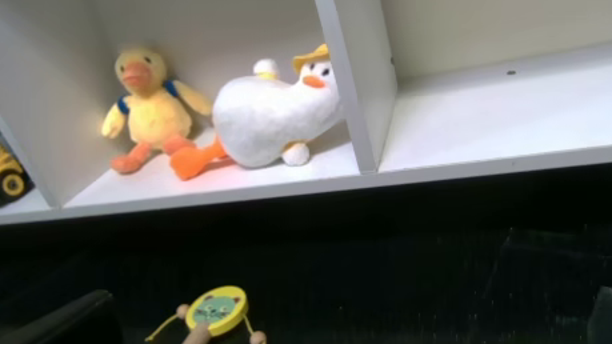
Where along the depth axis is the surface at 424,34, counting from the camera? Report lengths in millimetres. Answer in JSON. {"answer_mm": 445}
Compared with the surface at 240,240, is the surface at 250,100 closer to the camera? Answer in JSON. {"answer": true}
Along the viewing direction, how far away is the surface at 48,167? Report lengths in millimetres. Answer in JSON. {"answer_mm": 427}
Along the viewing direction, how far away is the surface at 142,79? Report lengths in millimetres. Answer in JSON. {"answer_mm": 453}
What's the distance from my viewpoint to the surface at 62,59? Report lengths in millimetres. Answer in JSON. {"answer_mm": 451}
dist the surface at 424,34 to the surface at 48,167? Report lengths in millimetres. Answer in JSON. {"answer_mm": 394}
